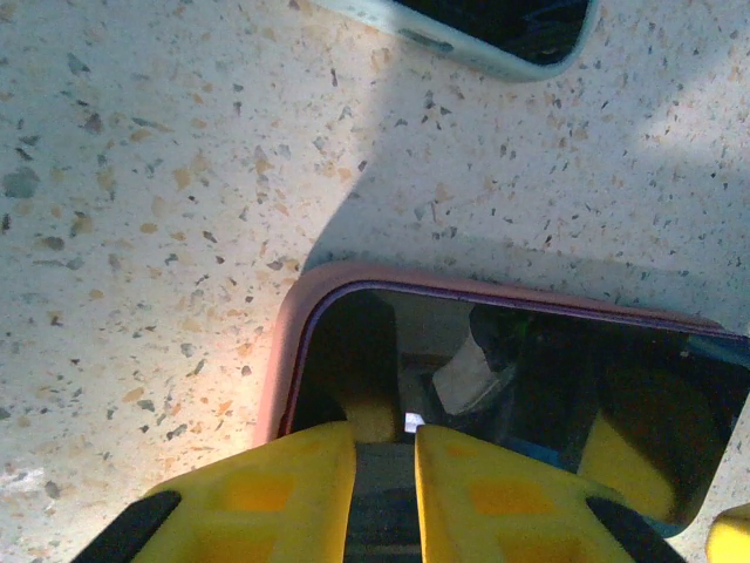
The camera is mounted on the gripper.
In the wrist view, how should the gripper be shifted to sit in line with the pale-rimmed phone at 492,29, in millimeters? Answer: Right by 21 mm / up by 76 mm.
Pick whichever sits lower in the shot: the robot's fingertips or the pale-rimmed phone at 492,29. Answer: The robot's fingertips.
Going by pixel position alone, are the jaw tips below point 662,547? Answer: No.
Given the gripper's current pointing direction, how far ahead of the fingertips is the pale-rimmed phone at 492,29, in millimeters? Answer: Approximately 35 mm.
